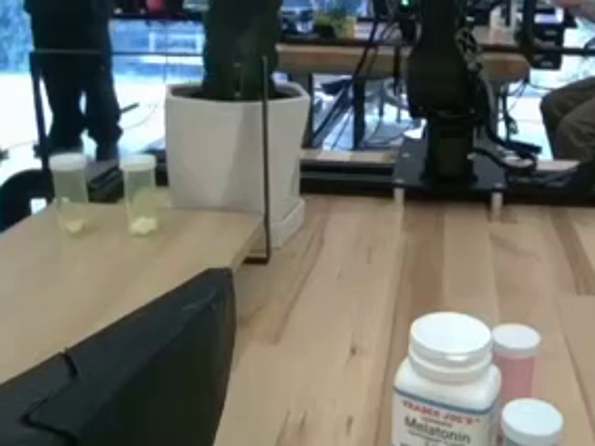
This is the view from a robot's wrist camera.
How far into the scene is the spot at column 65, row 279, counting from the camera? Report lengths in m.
0.489 m.

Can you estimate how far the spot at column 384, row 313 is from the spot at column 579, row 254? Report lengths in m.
0.214 m.

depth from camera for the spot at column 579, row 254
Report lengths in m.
0.605 m.

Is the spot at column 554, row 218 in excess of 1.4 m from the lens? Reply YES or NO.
NO.

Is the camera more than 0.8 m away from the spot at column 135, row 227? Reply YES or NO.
NO.

